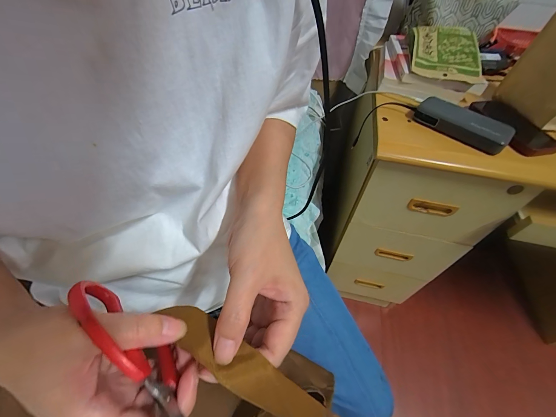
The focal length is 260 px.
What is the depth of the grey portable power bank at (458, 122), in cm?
49.3
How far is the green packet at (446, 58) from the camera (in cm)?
59.8
